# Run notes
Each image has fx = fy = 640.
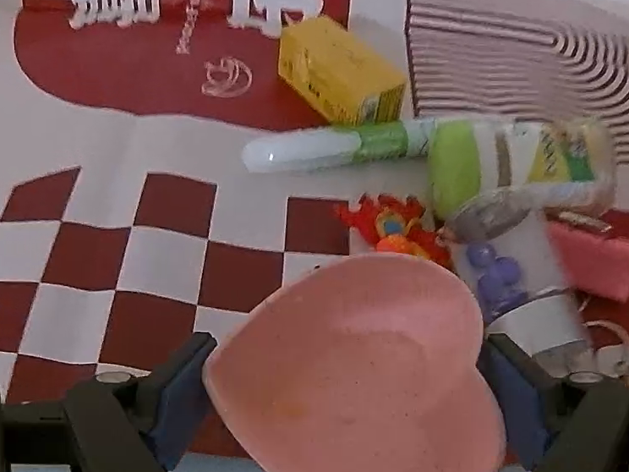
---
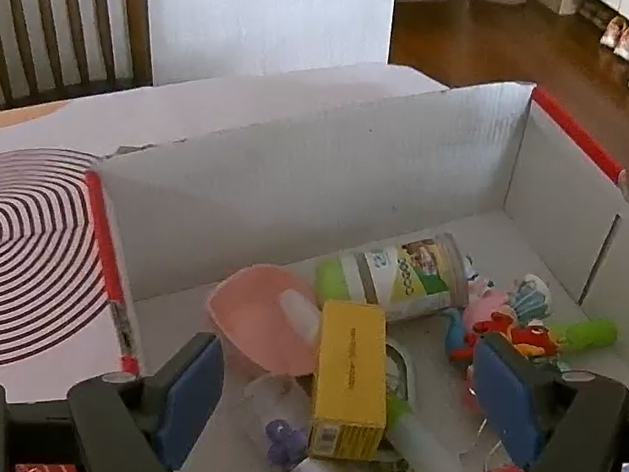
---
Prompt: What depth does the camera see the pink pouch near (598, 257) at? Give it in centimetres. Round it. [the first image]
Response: 25cm

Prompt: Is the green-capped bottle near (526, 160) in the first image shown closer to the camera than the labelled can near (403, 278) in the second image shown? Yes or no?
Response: yes

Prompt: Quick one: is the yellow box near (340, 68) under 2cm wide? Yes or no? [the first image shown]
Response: no

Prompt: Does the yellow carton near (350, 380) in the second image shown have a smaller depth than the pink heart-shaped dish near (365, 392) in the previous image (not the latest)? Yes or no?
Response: no

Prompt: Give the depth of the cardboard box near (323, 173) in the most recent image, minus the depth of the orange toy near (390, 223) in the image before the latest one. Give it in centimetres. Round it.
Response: 11cm

